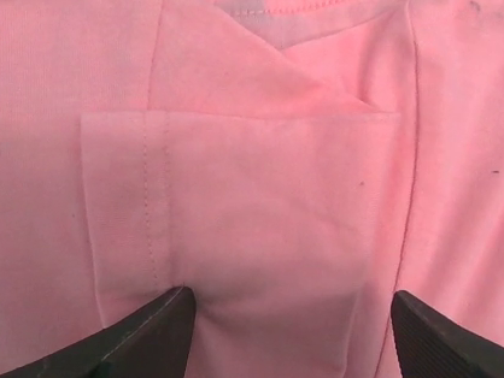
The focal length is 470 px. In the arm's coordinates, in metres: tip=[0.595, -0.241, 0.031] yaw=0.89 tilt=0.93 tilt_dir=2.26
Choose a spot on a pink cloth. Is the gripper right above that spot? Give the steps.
Pink cloth: at (293, 135)
Spot straight below the gripper: (287, 299)
Gap right in the image ≈ 0.000 m
Gap up in the image ≈ 0.052 m
Image right, in the arm's axes = (cos(yaw), sin(yaw)) = (cos(0.89), sin(0.89)) = (0.629, 0.777)
Image up, in the arm's axes = (-sin(yaw), cos(yaw)) = (-0.777, 0.629)
Move = gap right * image right + gap up * image up = 0.000 * (0.629, 0.777) + 0.052 * (-0.777, 0.629) = (-0.040, 0.033) m
New position = tip + move = (0.595, -0.241) + (-0.040, 0.033) = (0.555, -0.208) m
Distance to move = sqrt((-0.040)^2 + 0.033^2) = 0.052 m
Lined up (within 0.02 m)? 0.052 >= 0.02, so no
